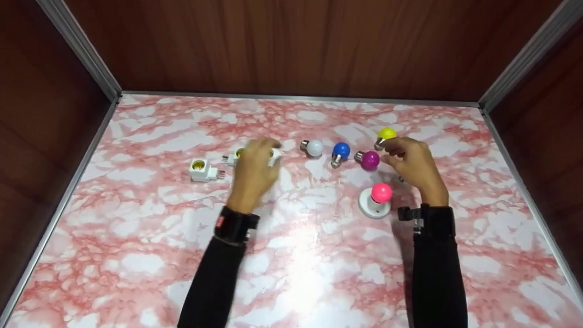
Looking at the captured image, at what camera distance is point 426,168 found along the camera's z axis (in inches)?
19.66

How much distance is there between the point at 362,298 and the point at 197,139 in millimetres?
554

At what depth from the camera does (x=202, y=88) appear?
831 millimetres

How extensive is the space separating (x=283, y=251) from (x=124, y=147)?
0.501m

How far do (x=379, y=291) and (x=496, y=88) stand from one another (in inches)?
28.15

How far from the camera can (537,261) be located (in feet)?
1.862

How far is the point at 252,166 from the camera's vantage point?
475 millimetres

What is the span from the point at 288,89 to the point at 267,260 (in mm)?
525

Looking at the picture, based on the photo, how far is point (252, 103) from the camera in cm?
79.9

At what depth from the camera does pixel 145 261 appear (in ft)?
1.772

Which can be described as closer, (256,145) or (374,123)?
(256,145)

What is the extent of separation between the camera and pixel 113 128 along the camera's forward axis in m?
0.722

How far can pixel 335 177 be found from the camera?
665 mm

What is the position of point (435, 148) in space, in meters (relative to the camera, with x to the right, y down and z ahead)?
(0.405, -0.045, 0.733)

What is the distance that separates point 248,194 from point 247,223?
5.0cm

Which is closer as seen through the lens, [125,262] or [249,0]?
[125,262]

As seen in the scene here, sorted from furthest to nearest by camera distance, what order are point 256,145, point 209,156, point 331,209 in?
point 209,156
point 331,209
point 256,145

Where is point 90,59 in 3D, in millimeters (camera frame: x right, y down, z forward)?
(-547, -283, 717)

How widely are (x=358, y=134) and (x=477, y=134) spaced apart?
35.5 cm

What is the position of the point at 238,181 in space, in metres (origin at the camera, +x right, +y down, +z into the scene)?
(-0.098, 0.033, 0.480)

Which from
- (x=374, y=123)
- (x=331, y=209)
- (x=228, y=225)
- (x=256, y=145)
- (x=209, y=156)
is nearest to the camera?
(x=228, y=225)

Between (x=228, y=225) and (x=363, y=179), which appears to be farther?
(x=363, y=179)

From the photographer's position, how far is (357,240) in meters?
0.578
